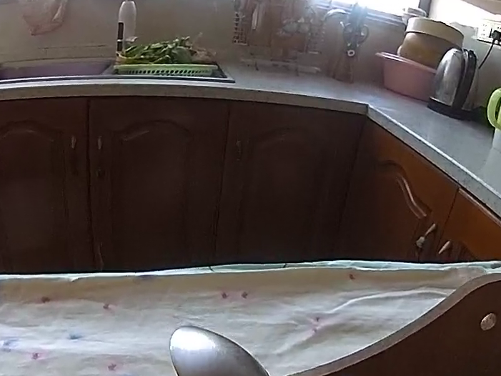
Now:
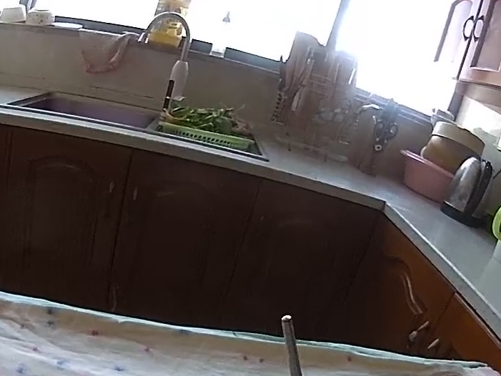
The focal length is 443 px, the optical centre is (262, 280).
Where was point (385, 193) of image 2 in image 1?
[366, 97]
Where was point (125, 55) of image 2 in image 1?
[68, 9]
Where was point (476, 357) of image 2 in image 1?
[494, 256]
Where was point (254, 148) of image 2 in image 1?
[218, 73]
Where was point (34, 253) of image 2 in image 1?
[9, 229]
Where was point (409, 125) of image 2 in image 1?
[380, 27]
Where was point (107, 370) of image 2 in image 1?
[61, 341]
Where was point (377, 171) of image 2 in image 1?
[353, 77]
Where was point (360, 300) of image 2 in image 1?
[358, 212]
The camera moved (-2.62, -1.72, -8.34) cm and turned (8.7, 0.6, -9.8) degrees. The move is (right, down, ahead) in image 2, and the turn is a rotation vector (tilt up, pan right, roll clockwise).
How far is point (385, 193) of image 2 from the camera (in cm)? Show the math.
In image 1: (366, 97)
Lens distortion: too large to triangulate
Depth: about 133.3 cm
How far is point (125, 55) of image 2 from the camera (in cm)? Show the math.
In image 1: (68, 9)
Lens distortion: too large to triangulate
Depth: about 141.9 cm
